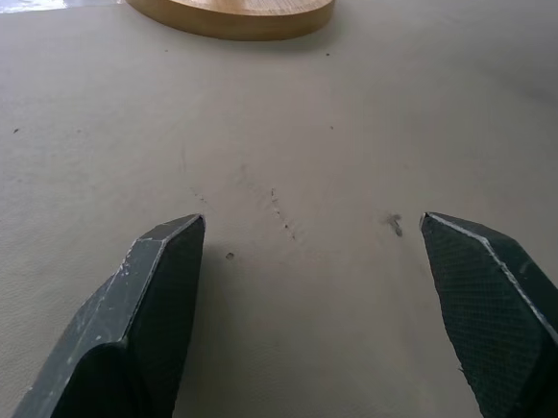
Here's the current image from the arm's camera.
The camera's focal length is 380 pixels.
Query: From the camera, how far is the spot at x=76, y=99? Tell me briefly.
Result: It's 13.9 centimetres away.
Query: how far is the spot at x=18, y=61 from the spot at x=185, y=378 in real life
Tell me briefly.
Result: Close to 14.2 centimetres.
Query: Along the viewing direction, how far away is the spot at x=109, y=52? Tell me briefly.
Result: Maybe 16.2 centimetres.
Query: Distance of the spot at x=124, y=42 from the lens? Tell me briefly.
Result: That's 16.9 centimetres.
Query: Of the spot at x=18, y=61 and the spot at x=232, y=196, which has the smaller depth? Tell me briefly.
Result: The spot at x=232, y=196 sits closer.
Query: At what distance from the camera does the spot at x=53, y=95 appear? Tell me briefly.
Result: Approximately 13.8 centimetres.
